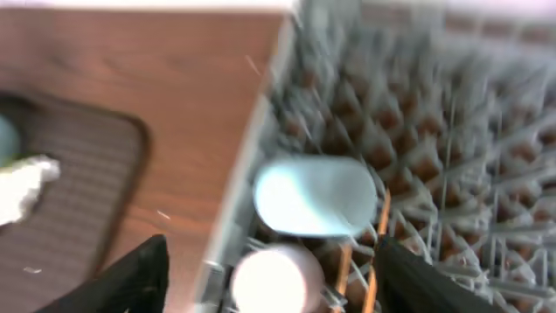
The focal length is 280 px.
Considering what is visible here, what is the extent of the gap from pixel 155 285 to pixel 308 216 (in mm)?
146

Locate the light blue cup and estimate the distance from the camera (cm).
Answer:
(315,196), 21.7 cm

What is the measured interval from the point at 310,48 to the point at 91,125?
0.32 m

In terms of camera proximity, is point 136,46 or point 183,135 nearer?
point 183,135

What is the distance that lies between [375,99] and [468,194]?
0.509 ft

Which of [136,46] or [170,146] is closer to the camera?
[170,146]

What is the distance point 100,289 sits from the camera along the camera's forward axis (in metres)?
0.06

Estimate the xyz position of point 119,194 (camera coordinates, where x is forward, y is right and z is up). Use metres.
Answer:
(0.358, -0.202, -0.048)

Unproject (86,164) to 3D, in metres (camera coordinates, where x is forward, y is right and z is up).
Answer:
(0.375, -0.257, -0.011)

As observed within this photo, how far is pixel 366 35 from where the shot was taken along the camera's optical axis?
37.4cm

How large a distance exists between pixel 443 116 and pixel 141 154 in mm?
393

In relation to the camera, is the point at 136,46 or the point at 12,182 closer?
the point at 12,182

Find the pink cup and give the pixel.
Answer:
[271, 279]

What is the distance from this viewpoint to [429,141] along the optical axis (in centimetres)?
34.9

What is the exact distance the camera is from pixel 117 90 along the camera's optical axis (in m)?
0.41

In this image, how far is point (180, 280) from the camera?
0.33m

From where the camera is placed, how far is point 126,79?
0.42 m

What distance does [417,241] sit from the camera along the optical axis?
1.021ft

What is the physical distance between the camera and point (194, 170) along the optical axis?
368 millimetres
